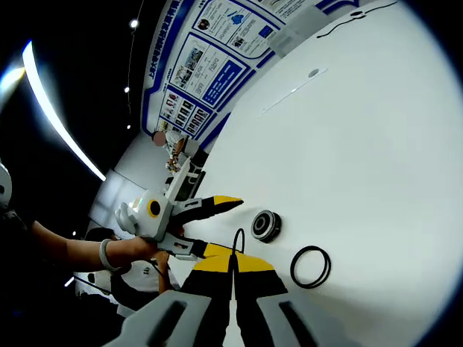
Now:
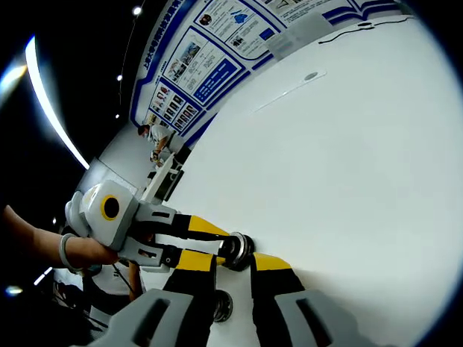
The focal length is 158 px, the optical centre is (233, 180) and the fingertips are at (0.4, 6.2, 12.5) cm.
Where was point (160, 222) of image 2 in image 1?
[193, 208]
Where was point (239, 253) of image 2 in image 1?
[268, 227]
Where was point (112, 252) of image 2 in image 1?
[154, 245]
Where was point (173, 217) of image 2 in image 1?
[201, 202]
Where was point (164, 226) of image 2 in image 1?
[196, 210]
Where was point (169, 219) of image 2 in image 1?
[199, 204]
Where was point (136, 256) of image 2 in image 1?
[172, 247]
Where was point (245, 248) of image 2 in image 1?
[273, 223]
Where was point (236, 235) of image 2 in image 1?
[266, 212]
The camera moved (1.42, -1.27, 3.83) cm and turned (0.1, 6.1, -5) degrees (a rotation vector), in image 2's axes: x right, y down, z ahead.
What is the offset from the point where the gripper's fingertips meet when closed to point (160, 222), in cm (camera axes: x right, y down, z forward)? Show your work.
Match in image 1: (193, 208)
Lens distortion: too large to triangulate
Depth by eye ≈ 17.0 cm
Right of the camera ≈ -8.7 cm
Down from the camera ≈ 5.1 cm
Offset = (right, down, depth) - fingertips = (-8.7, 5.1, 17.0) - (0.4, 6.2, 12.5) = (-9.1, -1.1, 4.5) cm
Between the fingers? no
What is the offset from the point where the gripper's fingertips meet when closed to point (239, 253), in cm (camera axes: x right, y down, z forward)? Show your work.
Match in image 1: (268, 227)
Lens distortion: too large to triangulate
Depth by eye ≈ 14.6 cm
Right of the camera ≈ 0.6 cm
Down from the camera ≈ 7.3 cm
Offset = (right, down, depth) - fingertips = (0.6, 7.3, 14.6) - (0.4, 6.2, 12.5) = (0.2, 1.1, 2.1) cm
Between the fingers? no
